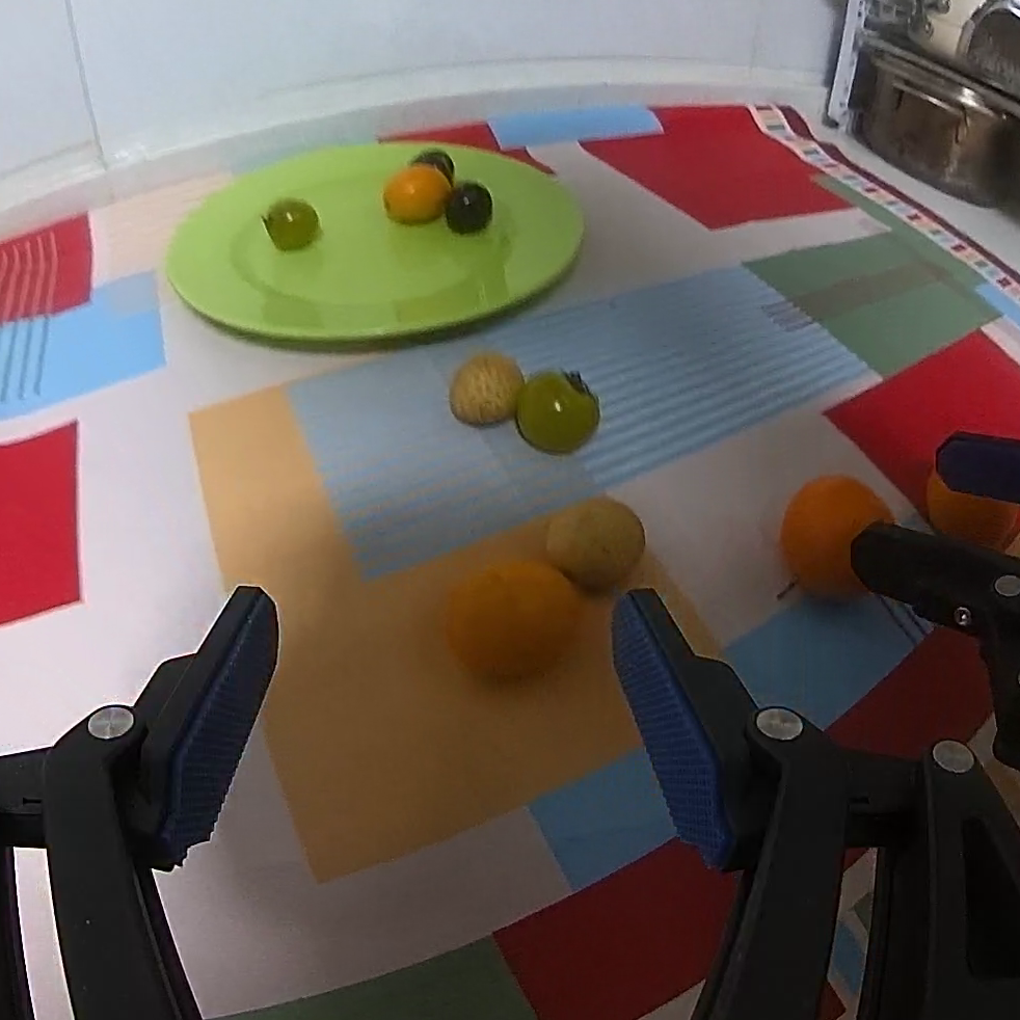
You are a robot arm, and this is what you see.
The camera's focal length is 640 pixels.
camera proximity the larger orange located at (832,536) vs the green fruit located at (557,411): the larger orange
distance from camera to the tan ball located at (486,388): 22.1 centimetres
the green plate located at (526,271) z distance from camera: 28.5 centimetres
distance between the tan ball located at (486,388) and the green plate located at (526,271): 9.0 centimetres
